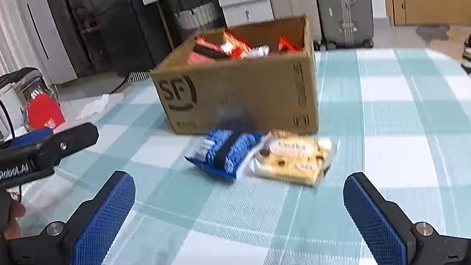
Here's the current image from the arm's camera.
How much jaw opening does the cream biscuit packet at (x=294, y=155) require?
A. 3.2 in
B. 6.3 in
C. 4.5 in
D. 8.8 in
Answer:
A. 3.2 in
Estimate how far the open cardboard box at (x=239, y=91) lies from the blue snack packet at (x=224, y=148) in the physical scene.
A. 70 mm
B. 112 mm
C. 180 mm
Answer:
A. 70 mm
